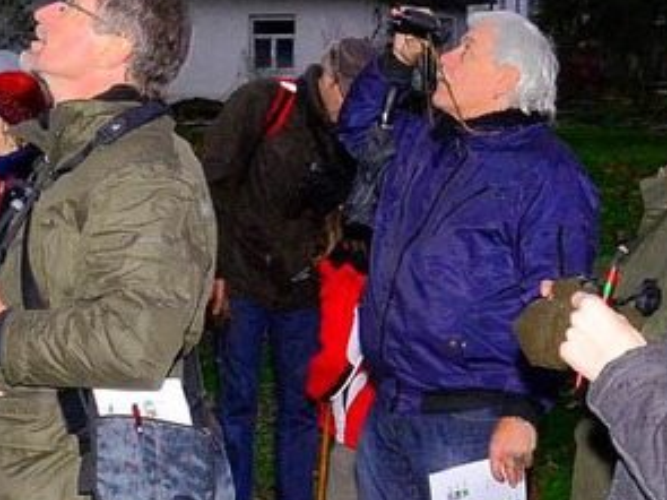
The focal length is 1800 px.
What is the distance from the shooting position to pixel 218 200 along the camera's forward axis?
778 centimetres

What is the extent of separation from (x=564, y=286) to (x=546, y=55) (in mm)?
1876

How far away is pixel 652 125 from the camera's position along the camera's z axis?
32289 mm

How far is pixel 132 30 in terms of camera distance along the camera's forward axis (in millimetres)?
4054

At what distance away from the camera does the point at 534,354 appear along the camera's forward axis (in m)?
3.12

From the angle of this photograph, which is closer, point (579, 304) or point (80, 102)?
point (579, 304)

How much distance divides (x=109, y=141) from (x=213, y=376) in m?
7.97

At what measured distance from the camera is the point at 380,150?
5424mm

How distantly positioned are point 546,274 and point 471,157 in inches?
15.4

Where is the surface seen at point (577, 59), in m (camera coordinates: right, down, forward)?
(5.58, -4.35, 41.01)

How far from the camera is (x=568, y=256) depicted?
16.3 feet

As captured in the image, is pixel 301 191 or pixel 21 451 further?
pixel 301 191

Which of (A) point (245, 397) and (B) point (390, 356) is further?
(A) point (245, 397)

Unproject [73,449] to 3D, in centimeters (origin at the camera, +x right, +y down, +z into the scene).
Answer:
(-55, 42, 383)

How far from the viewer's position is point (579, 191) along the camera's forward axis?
5.04m

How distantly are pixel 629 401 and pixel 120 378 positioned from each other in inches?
56.0

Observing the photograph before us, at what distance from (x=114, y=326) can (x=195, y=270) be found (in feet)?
0.84

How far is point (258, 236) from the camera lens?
771cm

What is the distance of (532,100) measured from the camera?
5.07m

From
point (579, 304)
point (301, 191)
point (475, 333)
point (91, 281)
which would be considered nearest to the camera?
point (579, 304)

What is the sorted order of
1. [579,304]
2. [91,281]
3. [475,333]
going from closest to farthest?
[579,304] < [91,281] < [475,333]

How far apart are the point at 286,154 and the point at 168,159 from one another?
12.4 feet

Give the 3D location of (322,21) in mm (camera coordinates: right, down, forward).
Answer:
(-301, -6307, 50035)
